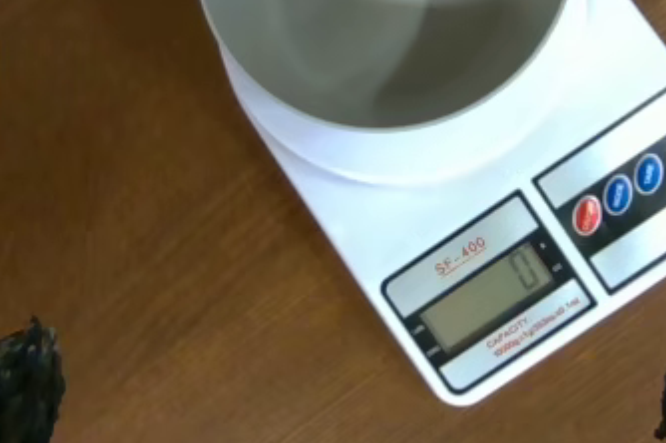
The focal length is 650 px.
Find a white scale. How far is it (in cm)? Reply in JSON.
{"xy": [513, 214], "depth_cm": 25.5}
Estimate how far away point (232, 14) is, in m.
0.219
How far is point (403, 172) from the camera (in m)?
0.245
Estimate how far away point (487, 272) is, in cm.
25.6
